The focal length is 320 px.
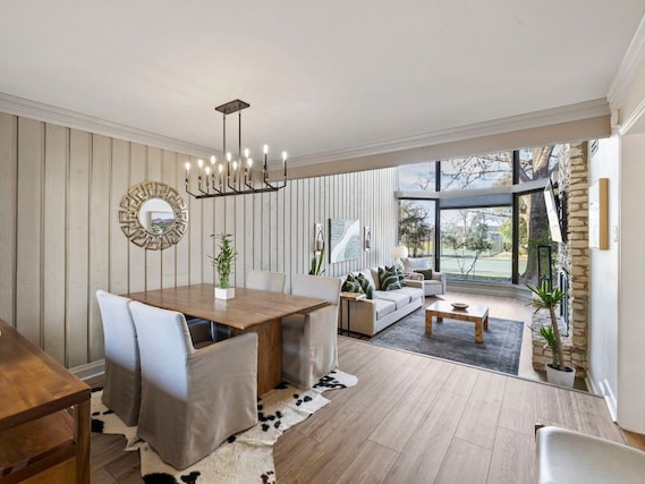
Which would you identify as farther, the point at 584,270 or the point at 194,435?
the point at 584,270

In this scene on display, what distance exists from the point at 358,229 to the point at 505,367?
3.91m

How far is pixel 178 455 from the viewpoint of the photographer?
184cm

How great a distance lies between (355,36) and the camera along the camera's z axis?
5.61ft

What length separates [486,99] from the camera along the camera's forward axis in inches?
97.7

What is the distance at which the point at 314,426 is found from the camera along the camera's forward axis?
89.8 inches

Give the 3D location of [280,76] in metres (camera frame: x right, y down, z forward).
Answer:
(-0.28, -1.10, 2.14)

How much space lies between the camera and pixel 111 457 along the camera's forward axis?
6.43ft

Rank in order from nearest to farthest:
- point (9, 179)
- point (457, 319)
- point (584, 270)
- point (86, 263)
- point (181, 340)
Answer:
1. point (181, 340)
2. point (9, 179)
3. point (86, 263)
4. point (584, 270)
5. point (457, 319)

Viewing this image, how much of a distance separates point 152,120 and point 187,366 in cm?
227

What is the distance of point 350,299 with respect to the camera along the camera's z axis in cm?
457

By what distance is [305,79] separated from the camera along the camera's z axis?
218cm

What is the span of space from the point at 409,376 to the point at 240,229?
2692 mm

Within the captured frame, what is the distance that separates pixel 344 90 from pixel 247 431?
2488 mm

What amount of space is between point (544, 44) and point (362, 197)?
5278 mm

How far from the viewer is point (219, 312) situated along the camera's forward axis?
97.6 inches

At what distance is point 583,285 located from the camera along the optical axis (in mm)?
3525

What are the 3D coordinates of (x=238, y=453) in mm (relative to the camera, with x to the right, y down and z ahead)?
(-514, 1298, 1975)

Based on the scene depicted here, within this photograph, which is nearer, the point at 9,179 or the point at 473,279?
the point at 9,179

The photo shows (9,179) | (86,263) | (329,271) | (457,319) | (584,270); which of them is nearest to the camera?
(9,179)

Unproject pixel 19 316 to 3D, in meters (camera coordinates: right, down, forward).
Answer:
(-2.41, 0.60, 2.56)

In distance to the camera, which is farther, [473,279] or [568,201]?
[473,279]

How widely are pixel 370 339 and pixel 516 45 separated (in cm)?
362
